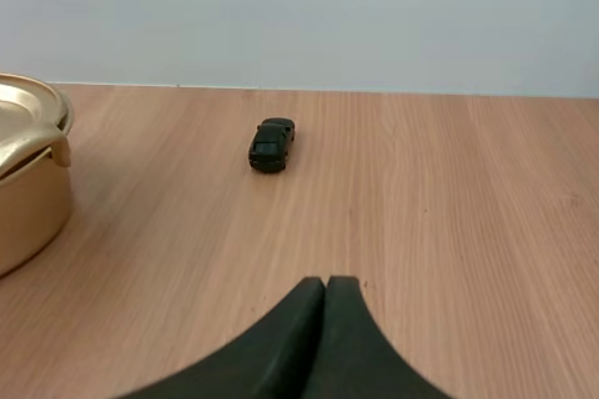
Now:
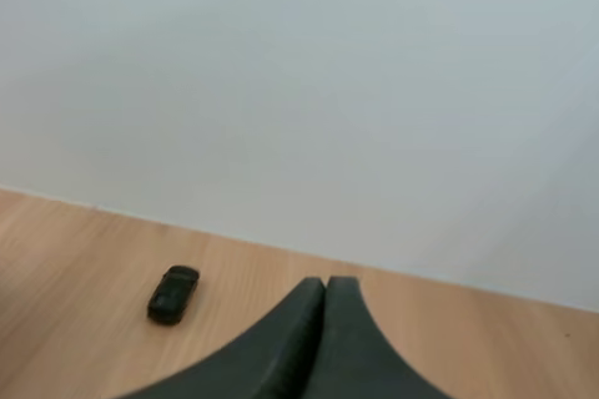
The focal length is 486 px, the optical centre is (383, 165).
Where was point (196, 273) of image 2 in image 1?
[290, 122]
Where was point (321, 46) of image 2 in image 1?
out of view
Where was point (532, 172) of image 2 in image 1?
out of view
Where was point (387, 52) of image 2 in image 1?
out of view
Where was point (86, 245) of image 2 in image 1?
[179, 117]
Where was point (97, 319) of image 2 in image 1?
[205, 177]
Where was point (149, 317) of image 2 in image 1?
[253, 169]
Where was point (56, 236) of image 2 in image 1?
[149, 114]
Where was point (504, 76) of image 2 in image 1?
out of view
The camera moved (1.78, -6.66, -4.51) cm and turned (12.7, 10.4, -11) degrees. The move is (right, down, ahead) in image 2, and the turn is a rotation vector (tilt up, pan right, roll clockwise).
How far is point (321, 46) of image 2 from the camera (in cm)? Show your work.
In image 1: out of view, so can't triangulate
Depth by eye ≈ 44.9 cm
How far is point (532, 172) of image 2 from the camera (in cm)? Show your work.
In image 1: out of view, so can't triangulate
Depth by eye ≈ 52.3 cm
